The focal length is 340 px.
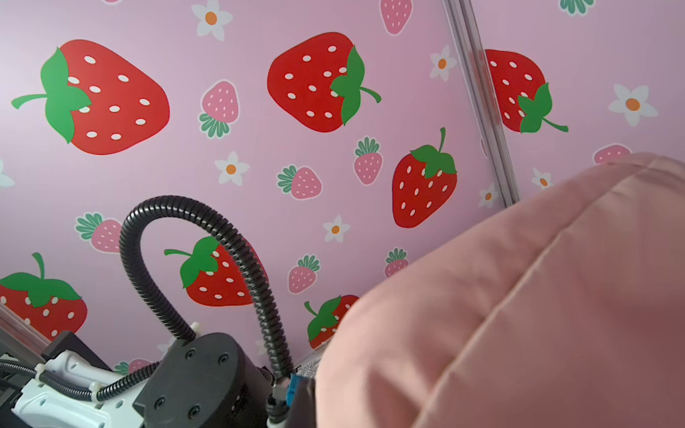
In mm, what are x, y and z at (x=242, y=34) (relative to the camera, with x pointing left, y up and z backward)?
(176, 292, -577)

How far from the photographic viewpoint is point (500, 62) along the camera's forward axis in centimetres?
68.7

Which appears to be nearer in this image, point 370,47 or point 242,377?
point 242,377

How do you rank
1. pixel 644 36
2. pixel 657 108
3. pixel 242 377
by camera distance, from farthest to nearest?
1. pixel 657 108
2. pixel 644 36
3. pixel 242 377

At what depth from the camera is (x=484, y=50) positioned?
0.71 meters

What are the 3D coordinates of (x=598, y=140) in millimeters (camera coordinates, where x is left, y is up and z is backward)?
(-432, 117, -611)

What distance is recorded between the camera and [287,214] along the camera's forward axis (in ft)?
2.38

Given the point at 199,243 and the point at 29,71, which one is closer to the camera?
the point at 29,71

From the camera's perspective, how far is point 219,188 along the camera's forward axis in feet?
2.16

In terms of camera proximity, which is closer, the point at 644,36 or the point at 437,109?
the point at 644,36

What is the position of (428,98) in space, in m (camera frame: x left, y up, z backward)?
(-0.177, 0.229, -0.734)

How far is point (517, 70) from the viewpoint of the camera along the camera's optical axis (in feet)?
2.19

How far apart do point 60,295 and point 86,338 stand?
105 millimetres

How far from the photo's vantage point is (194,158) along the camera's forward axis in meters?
0.63

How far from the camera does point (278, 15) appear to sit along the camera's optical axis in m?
0.58

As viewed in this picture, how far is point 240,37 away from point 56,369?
0.51m

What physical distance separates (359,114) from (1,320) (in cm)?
77.1

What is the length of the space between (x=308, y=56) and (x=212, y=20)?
0.17 meters

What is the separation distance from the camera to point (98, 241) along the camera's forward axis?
62.5 centimetres

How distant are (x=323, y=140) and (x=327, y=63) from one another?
0.448ft

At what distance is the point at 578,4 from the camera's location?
514mm

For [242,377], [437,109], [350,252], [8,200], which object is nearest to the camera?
[242,377]

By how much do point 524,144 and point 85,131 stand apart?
0.85m
